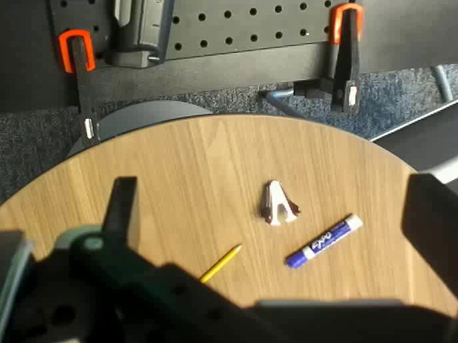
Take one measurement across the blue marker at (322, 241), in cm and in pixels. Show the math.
Physical size ≈ 12.8 cm
Opposite edges: (287, 265), (359, 218)
Apparent size = √((359 - 287)² + (265 - 218)²) = 86 px
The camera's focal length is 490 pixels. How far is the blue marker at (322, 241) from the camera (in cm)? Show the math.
Depth = focal length · physical size / apparent size = 490 · 12.8 / 86 = 72.9 cm
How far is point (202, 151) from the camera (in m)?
0.65
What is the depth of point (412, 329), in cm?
8.9
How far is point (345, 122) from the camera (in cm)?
156.9
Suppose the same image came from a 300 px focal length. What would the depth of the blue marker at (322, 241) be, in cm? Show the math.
Depth = focal length · physical size / apparent size = 300 · 12.8 / 86 = 44.7 cm
